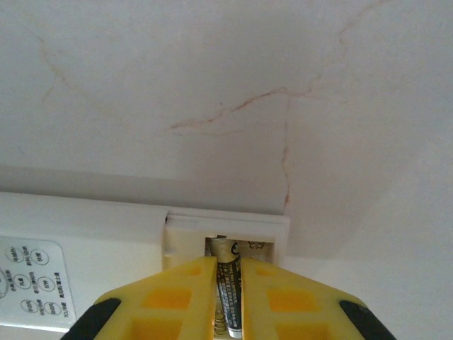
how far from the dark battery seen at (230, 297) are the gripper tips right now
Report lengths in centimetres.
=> 0.9
